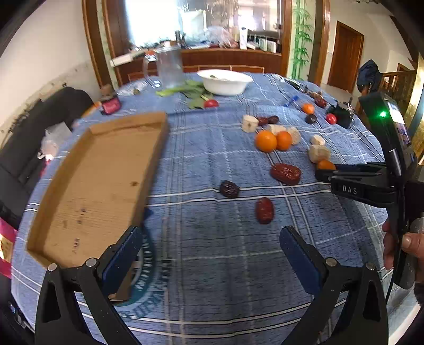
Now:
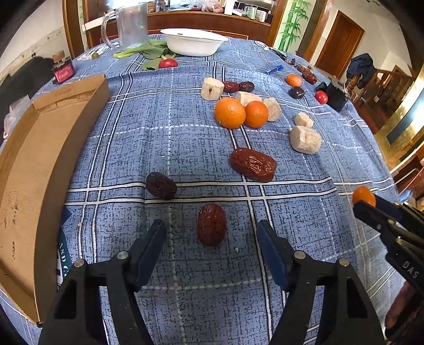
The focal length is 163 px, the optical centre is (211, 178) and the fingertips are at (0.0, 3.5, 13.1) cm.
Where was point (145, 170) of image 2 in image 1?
[214, 181]
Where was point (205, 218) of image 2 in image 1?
[261, 205]
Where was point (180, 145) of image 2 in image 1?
[235, 164]
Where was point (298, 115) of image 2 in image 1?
[313, 137]
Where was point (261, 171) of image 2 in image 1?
[292, 176]
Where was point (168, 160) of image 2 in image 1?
[230, 174]
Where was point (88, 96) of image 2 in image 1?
[149, 128]
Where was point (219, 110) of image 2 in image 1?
[258, 140]
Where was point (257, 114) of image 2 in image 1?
[284, 140]
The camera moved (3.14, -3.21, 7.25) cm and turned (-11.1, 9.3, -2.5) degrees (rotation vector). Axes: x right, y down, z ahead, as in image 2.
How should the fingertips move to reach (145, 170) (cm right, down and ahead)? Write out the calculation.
Same point in image 1: (214, 181)
Lens distortion: too large to triangulate
Depth by eye ≈ 14.3 cm
Right of the camera ≈ -6.1 cm
Down from the camera ≈ -0.8 cm
From the fingertips = (right, down, depth) − fingertips = (-6.1, -0.8, 14.3) − (0.0, 3.5, 13.1) = (-6.1, -4.3, 1.2) cm
If I closed now, would that point be between the fingertips? no
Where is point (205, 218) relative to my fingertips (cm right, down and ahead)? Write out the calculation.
Same point in image 1: (261, 205)
Lens distortion: small
With the camera's turn undone = (261, 205) rotated by (11.1, -9.3, 2.5) degrees = (232, 174)
Parallax in y = 174 − 218 = -44 px
Pixels from centre = 174 − 178 = -4 px
Depth = (focal length × move down − pixels from centre × move ahead) / parallax = (163 × (-3.21) − (-4) × 7.25) / (-44) = (-523.23 − (-29)) / (-44) = -494.23 / (-44) = 11.2 cm
Right of the camera = (x − centre x) × depth / focal length = (205 − 211) × 11.2 / 163 = -0.4 cm
Down from the camera = (y − centre y) × depth / focal length = (218 − 178) × 11.2 / 163 = 2.7 cm
From the fingertips = (right, down, depth) − fingertips = (-0.4, 2.7, 11.2) − (0.0, 3.5, 13.1) = (-0.4, -0.8, -1.9) cm
If I closed now, would that point be between the fingertips? maybe
